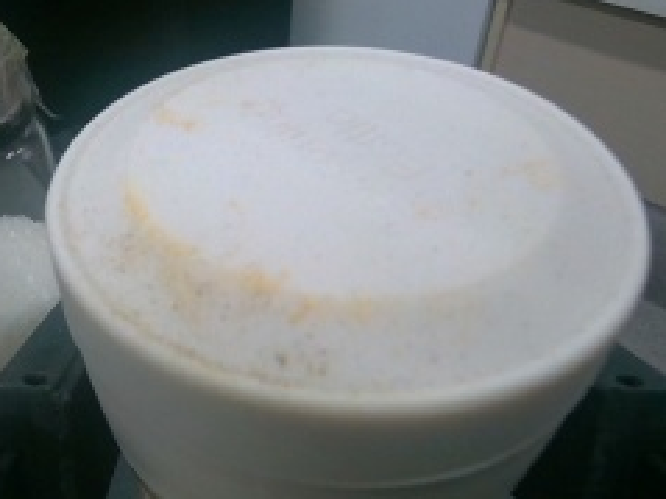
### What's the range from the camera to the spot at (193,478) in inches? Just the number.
2.2

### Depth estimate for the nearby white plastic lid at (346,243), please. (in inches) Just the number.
2.3

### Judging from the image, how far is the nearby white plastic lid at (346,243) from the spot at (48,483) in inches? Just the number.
1.8

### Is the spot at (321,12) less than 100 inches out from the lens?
yes

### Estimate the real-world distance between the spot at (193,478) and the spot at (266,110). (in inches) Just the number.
1.7

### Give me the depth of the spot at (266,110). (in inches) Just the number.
2.8

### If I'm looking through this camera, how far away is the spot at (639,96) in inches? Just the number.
47.6

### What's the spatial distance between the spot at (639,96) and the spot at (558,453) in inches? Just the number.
50.5

